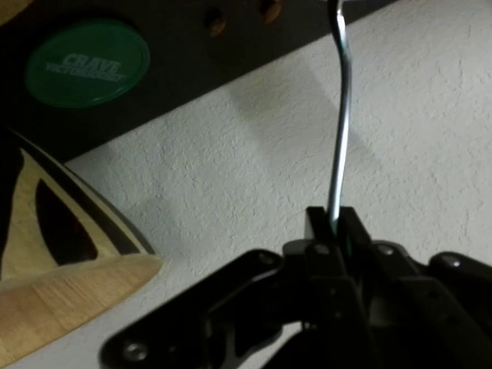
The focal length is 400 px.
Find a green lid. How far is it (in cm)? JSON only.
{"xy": [87, 64], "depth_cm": 28.1}
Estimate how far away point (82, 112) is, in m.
0.339
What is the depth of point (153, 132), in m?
0.410
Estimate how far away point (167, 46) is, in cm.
31.4
